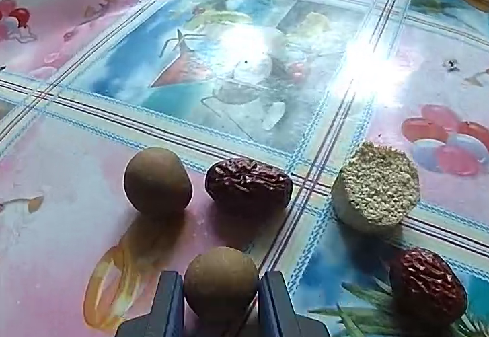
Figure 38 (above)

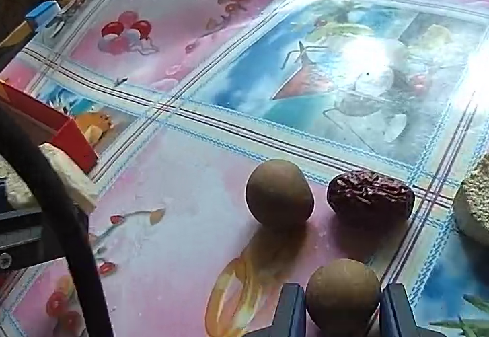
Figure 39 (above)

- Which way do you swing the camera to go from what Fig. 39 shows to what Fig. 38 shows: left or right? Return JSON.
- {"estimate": "right"}
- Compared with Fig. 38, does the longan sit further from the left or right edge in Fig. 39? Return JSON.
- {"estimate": "left"}
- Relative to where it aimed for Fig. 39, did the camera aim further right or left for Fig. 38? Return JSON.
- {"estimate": "right"}
